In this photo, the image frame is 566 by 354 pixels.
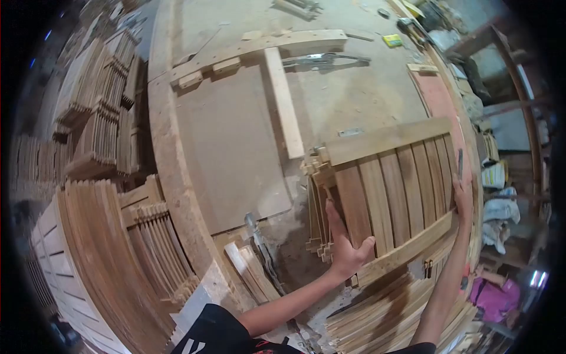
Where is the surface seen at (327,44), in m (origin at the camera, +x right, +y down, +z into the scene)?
(0.161, -0.537, 0.568)

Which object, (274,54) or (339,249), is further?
(274,54)

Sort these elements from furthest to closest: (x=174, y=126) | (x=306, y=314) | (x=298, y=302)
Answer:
(x=306, y=314) → (x=174, y=126) → (x=298, y=302)

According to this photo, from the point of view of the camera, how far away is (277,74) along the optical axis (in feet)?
1.71

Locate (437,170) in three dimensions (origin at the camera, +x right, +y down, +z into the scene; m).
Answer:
(0.380, -0.021, 0.345)

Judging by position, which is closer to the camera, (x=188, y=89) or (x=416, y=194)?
(x=416, y=194)

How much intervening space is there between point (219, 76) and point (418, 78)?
35.67 inches

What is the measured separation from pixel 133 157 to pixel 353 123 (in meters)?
1.25

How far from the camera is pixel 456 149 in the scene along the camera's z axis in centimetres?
62.3

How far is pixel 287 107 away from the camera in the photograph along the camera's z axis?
0.52 metres

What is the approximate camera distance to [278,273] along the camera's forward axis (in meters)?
0.55

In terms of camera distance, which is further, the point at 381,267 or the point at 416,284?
the point at 416,284

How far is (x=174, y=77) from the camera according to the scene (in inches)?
18.73

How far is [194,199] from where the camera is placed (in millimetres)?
497

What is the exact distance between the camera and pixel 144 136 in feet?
2.96

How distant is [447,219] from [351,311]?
20.00 inches

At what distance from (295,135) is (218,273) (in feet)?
1.61

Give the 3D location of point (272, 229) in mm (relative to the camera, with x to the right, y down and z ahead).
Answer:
(-47, 160, 551)

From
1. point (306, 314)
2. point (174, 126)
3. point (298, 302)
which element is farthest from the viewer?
point (306, 314)

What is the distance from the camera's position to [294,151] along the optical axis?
1.709 ft

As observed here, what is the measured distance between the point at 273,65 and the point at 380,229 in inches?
22.34

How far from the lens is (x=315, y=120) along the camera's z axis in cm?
57.6

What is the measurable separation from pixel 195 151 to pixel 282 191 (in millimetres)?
307
